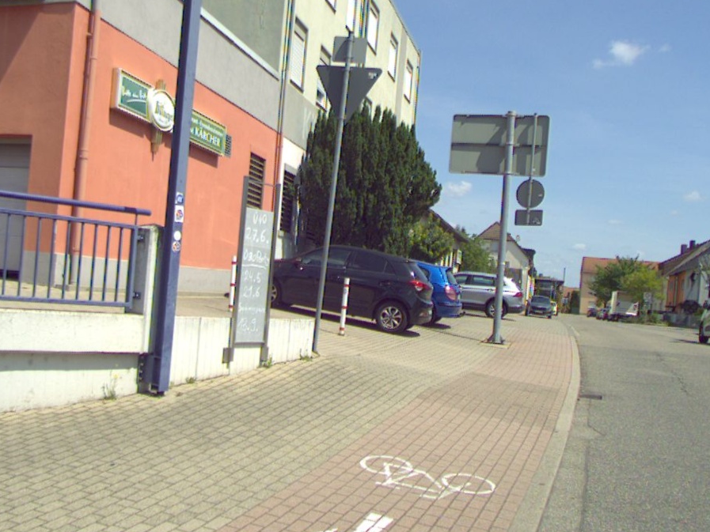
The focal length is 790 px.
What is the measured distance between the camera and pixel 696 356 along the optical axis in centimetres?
1800

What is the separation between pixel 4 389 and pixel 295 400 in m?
2.63

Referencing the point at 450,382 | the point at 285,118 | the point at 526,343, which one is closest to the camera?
the point at 450,382

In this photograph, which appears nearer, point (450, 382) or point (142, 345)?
point (142, 345)

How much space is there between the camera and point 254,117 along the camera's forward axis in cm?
1796

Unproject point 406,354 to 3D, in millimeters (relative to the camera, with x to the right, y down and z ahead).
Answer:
(731, 1264, 11786)

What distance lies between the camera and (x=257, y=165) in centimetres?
1845

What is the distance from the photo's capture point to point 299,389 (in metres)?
7.86

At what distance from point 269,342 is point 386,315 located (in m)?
6.67

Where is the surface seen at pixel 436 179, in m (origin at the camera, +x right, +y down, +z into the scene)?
(2.06, -2.17, 20.99)

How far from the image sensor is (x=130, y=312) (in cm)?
700

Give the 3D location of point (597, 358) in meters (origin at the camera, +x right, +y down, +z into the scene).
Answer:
(4.60, 1.73, 15.84)

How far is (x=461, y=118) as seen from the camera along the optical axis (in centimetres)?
1765

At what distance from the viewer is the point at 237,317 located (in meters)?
8.22

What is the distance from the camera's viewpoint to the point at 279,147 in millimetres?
19443

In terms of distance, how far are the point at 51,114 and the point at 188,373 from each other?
5231 mm

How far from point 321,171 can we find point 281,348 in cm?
1156

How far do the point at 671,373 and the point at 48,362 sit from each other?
36.4ft

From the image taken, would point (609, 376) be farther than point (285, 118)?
No

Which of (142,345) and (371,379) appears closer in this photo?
(142,345)

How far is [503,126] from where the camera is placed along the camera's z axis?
17.5 metres

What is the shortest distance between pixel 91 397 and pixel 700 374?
11047mm

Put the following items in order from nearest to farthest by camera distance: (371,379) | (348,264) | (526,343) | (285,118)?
(371,379), (348,264), (526,343), (285,118)
